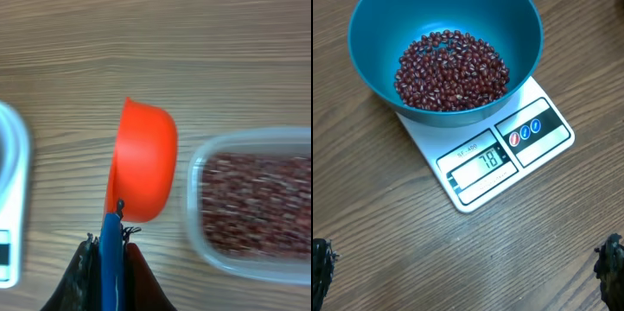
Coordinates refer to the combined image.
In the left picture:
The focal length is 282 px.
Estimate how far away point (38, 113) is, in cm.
36.4
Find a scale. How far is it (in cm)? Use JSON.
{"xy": [3, 164], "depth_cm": 31.0}
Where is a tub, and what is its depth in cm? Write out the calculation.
Location: (275, 136)
Edge pixels: (290, 128), (290, 282)
Span in the image = 282 - 128 = 154 px
Physical span: about 12.1 cm
Depth = focal length * physical span / span in the image = 282 * 12.1 / 154 = 22.2 cm
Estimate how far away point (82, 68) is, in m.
0.37
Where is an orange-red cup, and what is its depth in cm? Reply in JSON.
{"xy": [144, 160], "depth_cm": 12.6}
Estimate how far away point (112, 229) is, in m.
0.09
